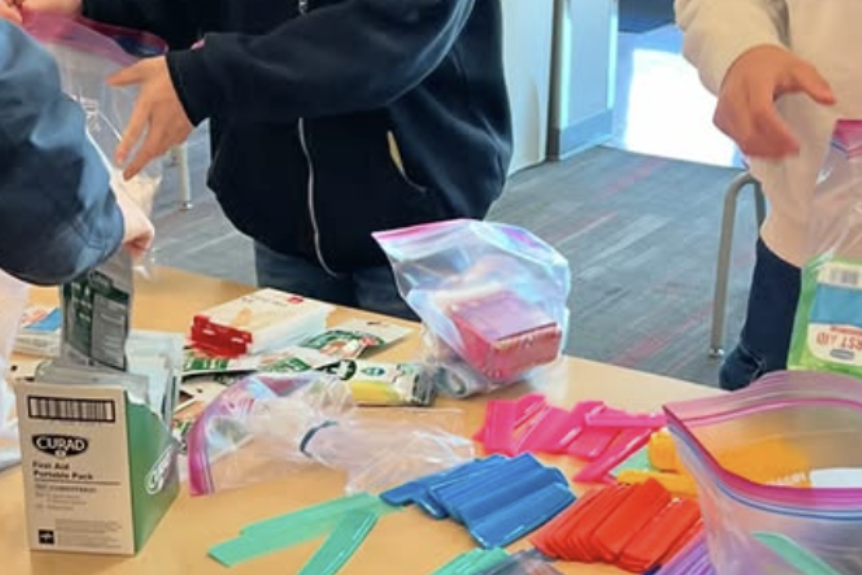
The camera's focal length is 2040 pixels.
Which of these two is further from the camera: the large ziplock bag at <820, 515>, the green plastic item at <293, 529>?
green plastic item

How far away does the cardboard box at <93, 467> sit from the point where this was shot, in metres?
1.452

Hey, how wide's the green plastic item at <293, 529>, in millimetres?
24

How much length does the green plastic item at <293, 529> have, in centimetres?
14.5

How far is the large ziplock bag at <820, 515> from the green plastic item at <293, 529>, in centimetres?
43.2

